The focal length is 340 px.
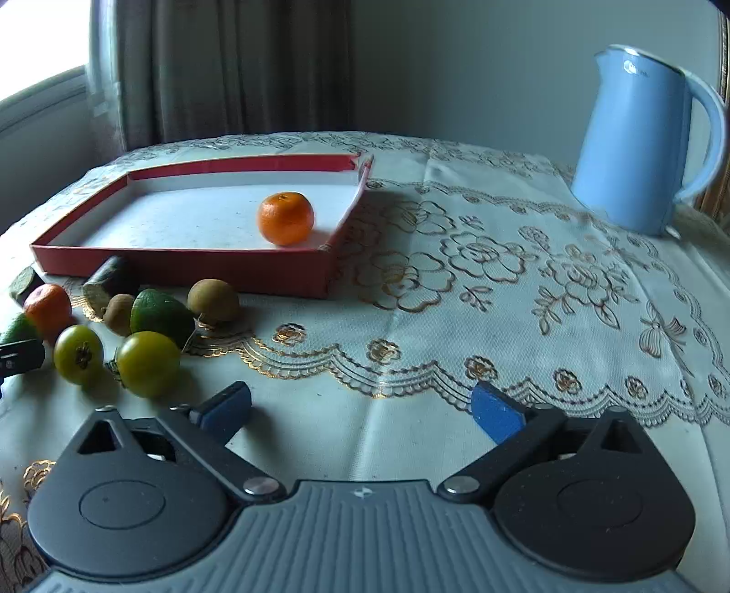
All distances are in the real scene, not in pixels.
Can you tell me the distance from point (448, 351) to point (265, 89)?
997 millimetres

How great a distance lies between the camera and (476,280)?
225 millimetres

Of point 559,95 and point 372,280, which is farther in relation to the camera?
point 559,95

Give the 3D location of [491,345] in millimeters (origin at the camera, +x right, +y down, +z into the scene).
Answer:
(72, 23, 181)

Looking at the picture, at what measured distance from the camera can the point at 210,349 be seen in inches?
6.93

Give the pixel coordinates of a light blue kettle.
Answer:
(639, 146)

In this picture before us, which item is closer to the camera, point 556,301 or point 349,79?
point 556,301

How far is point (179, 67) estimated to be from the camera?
609 mm

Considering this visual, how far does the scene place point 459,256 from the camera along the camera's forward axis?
24.7 centimetres

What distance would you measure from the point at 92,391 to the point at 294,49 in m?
1.195

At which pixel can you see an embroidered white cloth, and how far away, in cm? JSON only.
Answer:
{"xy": [479, 297], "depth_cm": 21.2}

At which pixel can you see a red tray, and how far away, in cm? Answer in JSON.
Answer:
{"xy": [183, 269], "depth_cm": 19.9}

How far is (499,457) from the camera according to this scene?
2.54 inches

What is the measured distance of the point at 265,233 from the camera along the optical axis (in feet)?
0.790

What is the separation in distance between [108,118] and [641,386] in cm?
105.3

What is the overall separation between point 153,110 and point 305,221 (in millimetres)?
751

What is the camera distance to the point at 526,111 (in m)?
0.814

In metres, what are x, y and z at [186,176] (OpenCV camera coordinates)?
(-0.209, -0.152, 0.349)

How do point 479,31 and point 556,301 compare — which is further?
point 479,31

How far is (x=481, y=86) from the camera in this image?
0.850 metres
